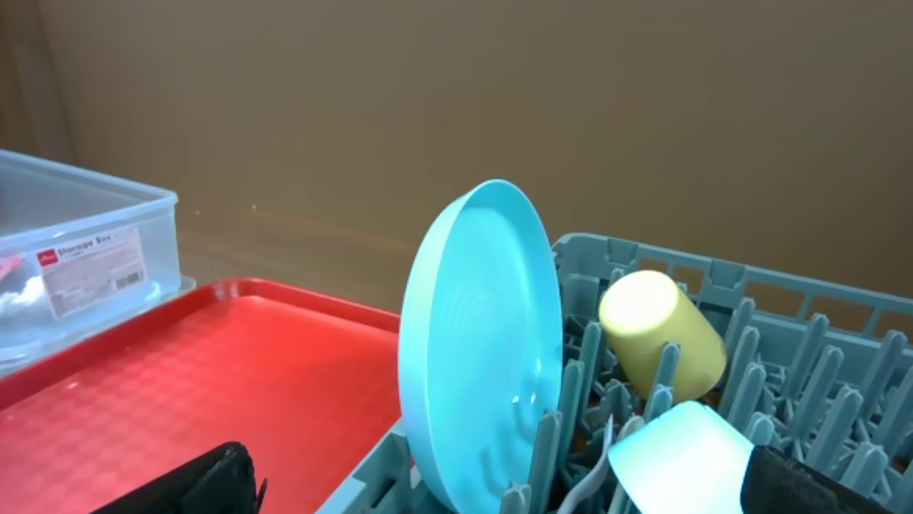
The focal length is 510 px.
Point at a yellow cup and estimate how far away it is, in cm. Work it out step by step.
Position in the image: (651, 316)
Endpoints: (620, 364), (700, 311)
Apparent span = √((700 - 620)² + (364 - 311)²) = 96 px
Physical span ≈ 6.6 cm
Distance = focal length × physical span / apparent span = 510 × 6.6 / 96 = 35.1 cm
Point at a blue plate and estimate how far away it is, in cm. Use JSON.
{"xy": [480, 338], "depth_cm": 30.1}
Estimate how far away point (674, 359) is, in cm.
32.4
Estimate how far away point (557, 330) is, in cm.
35.7
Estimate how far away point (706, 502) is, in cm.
20.3
